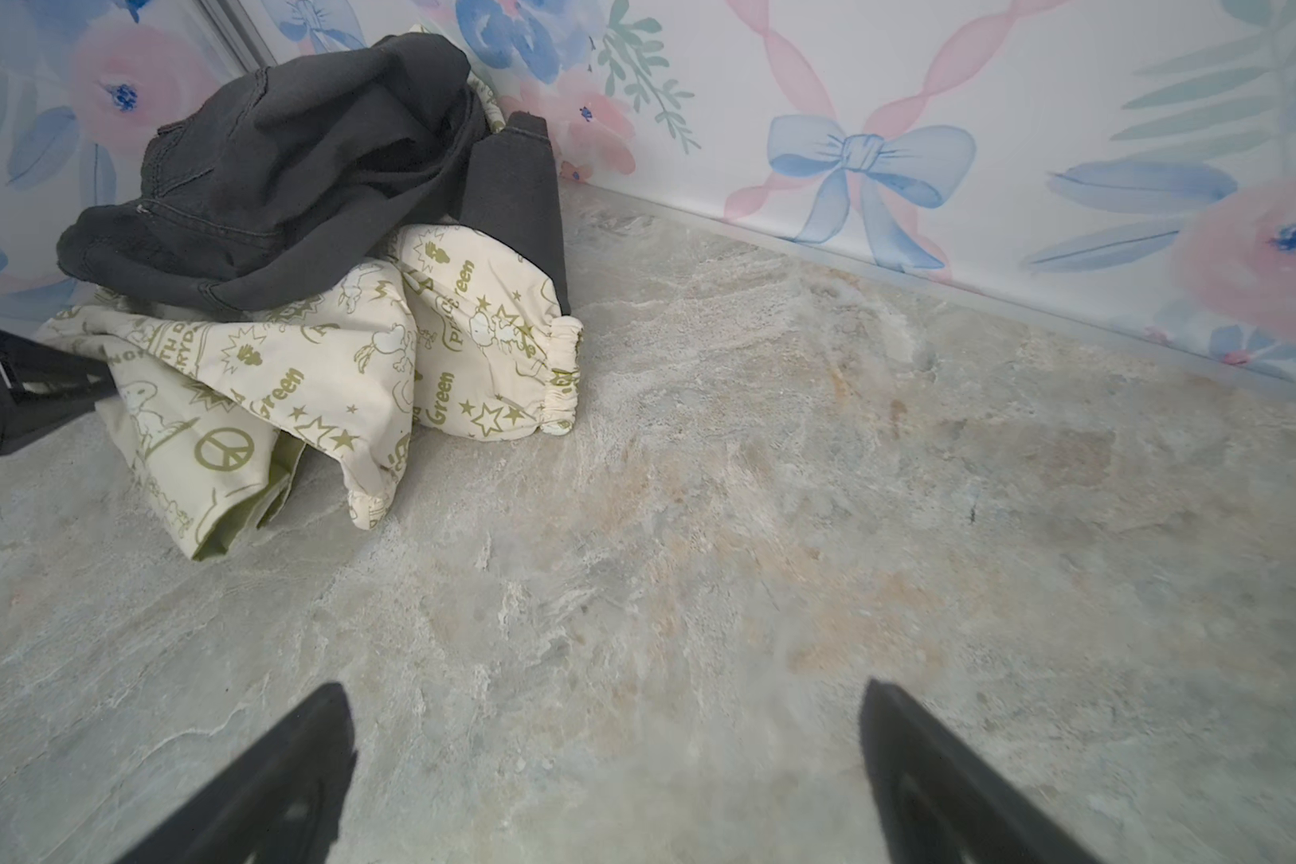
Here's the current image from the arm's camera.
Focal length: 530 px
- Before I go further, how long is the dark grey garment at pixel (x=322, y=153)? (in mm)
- 317 millimeters.
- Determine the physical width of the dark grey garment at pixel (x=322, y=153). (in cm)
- 17.3 centimeters.
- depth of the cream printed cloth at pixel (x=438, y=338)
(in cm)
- 41.2 centimeters.
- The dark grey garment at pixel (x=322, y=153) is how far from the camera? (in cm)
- 38.7 centimeters.
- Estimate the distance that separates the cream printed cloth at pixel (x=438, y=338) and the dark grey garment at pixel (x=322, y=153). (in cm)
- 14.7 centimeters.
